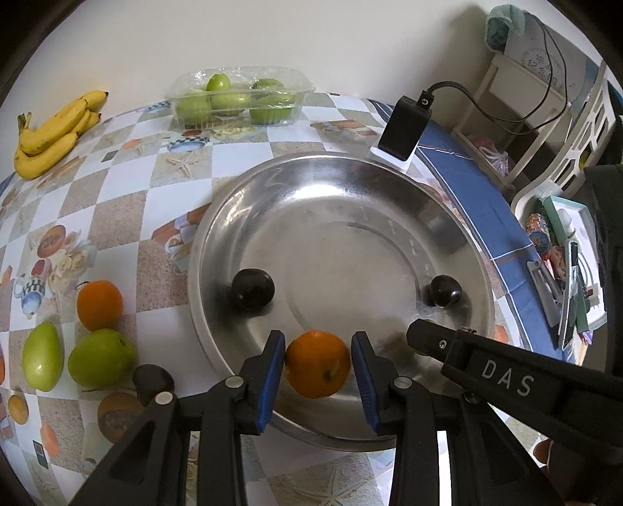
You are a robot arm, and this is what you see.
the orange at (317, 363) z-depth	0.109 meters
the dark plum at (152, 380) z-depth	0.102 meters
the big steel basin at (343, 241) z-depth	0.197 meters
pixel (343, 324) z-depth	0.164 meters
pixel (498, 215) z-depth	0.300 meters
